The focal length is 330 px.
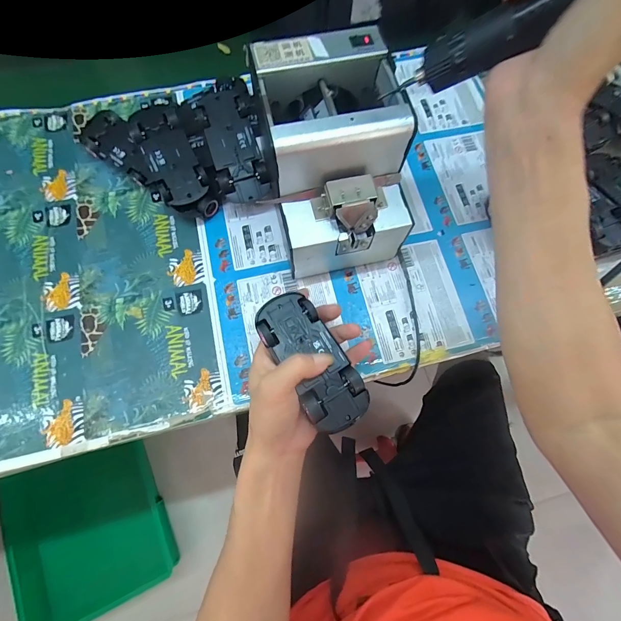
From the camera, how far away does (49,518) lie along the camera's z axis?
899mm

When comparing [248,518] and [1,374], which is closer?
[248,518]

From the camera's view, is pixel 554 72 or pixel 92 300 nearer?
pixel 554 72

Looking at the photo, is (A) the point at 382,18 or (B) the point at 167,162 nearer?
(B) the point at 167,162

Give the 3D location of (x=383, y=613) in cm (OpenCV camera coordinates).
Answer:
(7.2, 30.0, 32.4)

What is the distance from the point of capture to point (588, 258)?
24.5 centimetres

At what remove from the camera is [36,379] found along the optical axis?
342 mm

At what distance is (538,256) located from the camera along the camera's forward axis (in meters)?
0.249

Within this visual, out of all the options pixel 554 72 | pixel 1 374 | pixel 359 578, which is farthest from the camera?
pixel 359 578

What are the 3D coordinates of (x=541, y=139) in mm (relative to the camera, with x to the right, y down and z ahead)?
(158, -117, 225)

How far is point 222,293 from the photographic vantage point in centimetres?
37.8

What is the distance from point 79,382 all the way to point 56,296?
0.105m

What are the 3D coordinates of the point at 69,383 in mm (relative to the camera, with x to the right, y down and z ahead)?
(-252, 76, 343)

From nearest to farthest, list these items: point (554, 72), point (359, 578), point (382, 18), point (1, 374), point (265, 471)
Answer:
point (554, 72), point (265, 471), point (1, 374), point (359, 578), point (382, 18)

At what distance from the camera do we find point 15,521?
0.861 m

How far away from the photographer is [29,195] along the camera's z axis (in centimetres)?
40.4

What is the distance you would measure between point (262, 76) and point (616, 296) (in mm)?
468

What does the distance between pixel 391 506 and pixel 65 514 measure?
0.970 meters

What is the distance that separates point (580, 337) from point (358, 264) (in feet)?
0.729

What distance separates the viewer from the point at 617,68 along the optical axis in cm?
51.1

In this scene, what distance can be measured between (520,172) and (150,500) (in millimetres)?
1090

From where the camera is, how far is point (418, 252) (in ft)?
1.312

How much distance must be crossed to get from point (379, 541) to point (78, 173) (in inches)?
23.42
